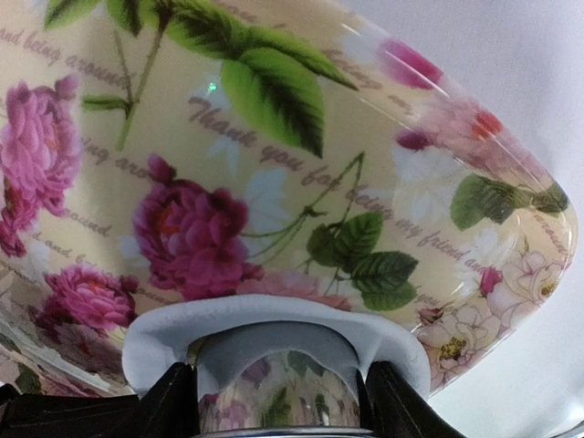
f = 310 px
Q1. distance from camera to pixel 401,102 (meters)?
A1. ~0.05 m

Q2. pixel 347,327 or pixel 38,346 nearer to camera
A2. pixel 347,327

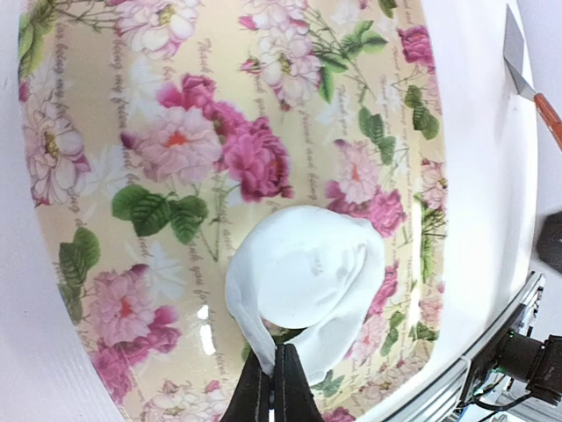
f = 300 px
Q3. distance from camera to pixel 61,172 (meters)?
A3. ~0.09 m

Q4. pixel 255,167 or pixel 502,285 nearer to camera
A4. pixel 255,167

